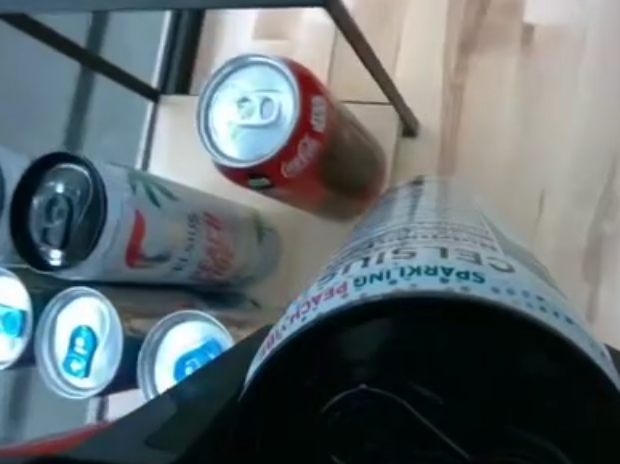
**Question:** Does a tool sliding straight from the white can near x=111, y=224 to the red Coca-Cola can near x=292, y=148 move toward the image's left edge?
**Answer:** no

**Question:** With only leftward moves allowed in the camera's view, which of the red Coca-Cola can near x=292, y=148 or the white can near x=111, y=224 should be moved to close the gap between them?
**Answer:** the red Coca-Cola can

